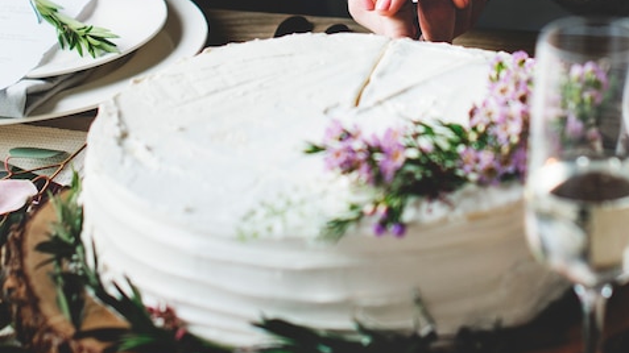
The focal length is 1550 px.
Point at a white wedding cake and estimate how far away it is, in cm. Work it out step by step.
Pixel: (278, 199)
Edges: (85, 163), (563, 282)
Apparent span = √((563 - 85)² + (282 - 163)²) = 493 px
Actual span ≈ 25.8 cm
Distance from the camera = focal length · actual span / apparent span = 1550 · 25.8 / 493 = 81.1 cm
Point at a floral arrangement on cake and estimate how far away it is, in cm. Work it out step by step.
Pixel: (433, 152)
Edges: (327, 225), (528, 107)
Apparent span = √((528 - 327)² + (225 - 107)²) = 233 px
Actual span ≈ 12.2 cm
Distance from the camera = focal length · actual span / apparent span = 1550 · 12.2 / 233 = 81.2 cm
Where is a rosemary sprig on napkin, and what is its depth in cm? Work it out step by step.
Pixel: (74, 29)
Edges: (29, 0), (111, 52)
Apparent span = √((111 - 29)² + (52 - 0)²) = 97 px
Actual span ≈ 7.0 cm
Distance from the camera = focal length · actual span / apparent span = 1550 · 7.0 / 97 = 111.9 cm
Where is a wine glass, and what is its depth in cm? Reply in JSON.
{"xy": [592, 171], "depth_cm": 71.9}
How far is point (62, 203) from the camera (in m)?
0.903
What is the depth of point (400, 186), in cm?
79.5
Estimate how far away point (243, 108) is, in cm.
89.2
